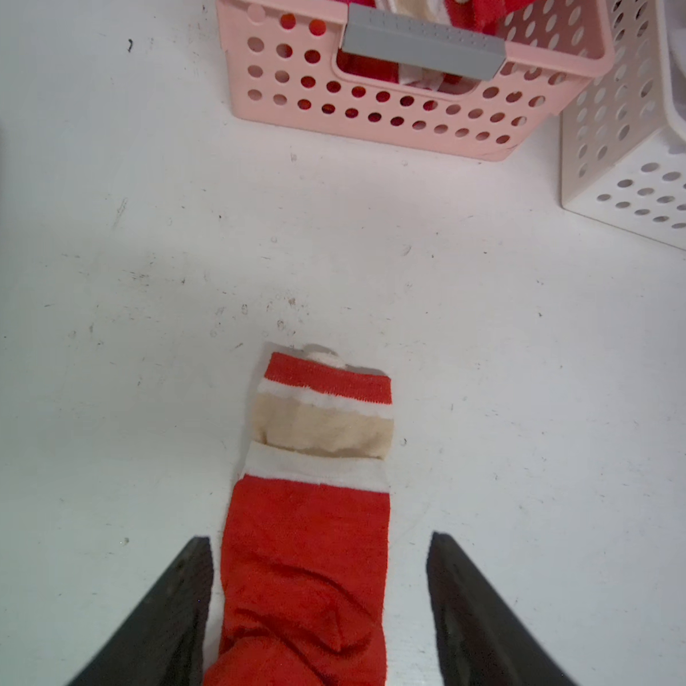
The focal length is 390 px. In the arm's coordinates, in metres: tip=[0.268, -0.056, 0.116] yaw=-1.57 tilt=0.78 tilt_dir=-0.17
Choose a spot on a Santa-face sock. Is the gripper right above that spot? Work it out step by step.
Santa-face sock: at (306, 511)
Going straight down, the gripper lands at: (288, 510)
Error right in the picture ~ 0.009 m
Error up in the picture ~ 0.000 m
Picture right, in the arm's axes = (cos(yaw), sin(yaw)) = (cos(-1.57), sin(-1.57)) = (0.001, -1.000)
Picture up, in the arm's axes = (-sin(yaw), cos(yaw)) = (1.000, 0.001)
Move = error right * picture right + error up * picture up = 0.009 * (0.001, -1.000) + 0.000 * (1.000, 0.001) = (0.000, -0.009) m
New position = tip + move = (0.268, -0.056) + (0.000, -0.009) = (0.268, -0.065) m
Distance to move = sqrt(0.000**2 + (-0.009)**2) = 0.009 m
Lined up (within 0.02 m)? 0.009 < 0.02, so yes
